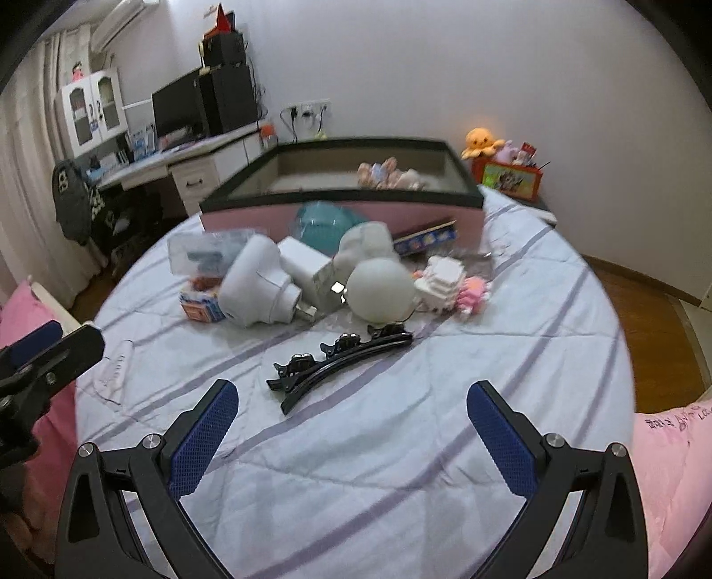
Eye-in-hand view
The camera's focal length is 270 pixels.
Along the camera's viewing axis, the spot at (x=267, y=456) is 4.9 in out.
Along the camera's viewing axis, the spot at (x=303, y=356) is 6.2 in out.
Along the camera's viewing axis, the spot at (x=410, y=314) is 7.3 in out.
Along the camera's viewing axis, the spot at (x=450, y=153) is 12.6 in out.
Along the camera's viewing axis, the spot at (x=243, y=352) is 6.9 in out.
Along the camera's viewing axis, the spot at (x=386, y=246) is 7.2 in out.
